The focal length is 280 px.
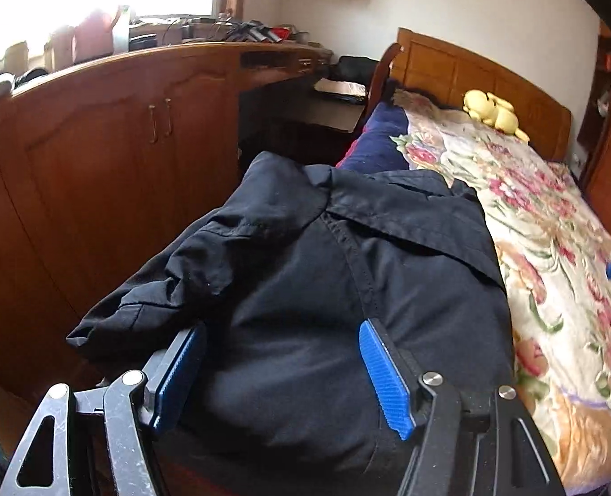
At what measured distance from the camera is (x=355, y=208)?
18.7 centimetres

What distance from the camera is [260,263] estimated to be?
0.145 m

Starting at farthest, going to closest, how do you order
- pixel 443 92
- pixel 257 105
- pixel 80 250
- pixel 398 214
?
pixel 443 92 > pixel 257 105 > pixel 80 250 > pixel 398 214

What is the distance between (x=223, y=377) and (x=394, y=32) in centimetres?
203.7

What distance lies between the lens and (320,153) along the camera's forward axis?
1104mm

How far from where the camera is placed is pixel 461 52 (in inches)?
48.61

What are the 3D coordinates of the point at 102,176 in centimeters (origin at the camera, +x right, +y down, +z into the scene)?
(-40.5, -15.0, 43.7)

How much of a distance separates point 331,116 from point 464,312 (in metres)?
1.159

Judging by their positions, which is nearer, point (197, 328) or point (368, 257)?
point (197, 328)

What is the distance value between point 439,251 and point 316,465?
14.2cm

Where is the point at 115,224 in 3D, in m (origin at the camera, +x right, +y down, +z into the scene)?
(-0.419, -0.056, 0.511)

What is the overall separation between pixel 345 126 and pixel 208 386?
1.115 metres

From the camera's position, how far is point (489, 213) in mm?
518

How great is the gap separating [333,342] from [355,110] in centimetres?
127.1

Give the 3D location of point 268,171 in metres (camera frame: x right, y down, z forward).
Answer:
(-0.026, -0.054, 0.191)

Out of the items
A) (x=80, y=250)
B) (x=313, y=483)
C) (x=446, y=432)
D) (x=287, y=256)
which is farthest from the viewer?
(x=80, y=250)

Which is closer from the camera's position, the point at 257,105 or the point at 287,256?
the point at 287,256

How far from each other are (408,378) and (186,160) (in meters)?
0.764

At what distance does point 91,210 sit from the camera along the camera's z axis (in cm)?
43.3

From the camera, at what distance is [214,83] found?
2.173 ft

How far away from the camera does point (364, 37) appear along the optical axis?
144.2 centimetres

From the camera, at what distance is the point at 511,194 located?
0.646 metres

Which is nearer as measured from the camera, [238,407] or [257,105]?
[238,407]
